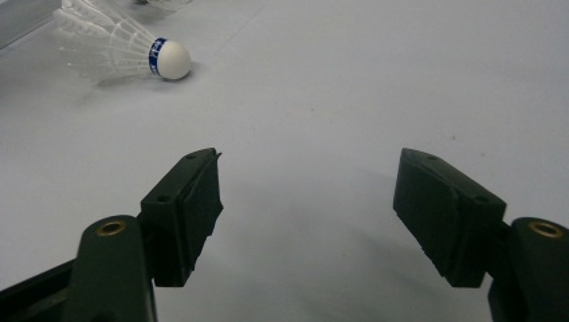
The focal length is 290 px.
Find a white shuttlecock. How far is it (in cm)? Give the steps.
Position in the image: (112, 50)
Opposite edges: (61, 40), (169, 40)
Apparent size = 169 - 61 = 108 px
True size ≈ 6.8 cm
Depth = focal length · true size / apparent size = 290 · 6.8 / 108 = 18.3 cm
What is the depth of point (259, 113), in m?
0.175
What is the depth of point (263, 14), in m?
0.258
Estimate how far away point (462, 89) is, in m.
0.161
